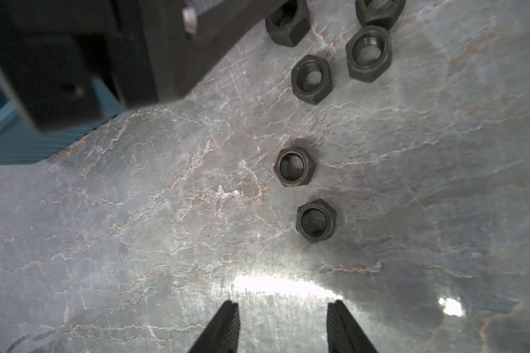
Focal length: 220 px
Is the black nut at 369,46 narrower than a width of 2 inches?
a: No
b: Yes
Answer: b
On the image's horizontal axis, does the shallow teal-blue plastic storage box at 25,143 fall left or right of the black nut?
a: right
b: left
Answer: b
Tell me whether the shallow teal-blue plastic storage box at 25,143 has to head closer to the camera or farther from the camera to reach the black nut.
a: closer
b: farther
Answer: a
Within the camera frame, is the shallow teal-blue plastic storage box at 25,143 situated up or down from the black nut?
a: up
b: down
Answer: b
